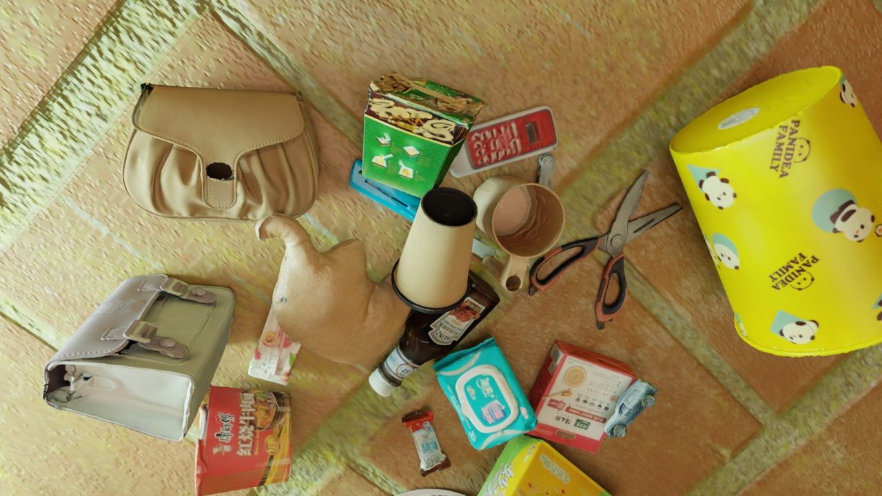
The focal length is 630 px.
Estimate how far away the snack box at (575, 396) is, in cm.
86.4
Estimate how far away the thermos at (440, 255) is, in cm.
70.0
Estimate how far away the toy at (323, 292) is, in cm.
72.8
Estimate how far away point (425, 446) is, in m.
0.86
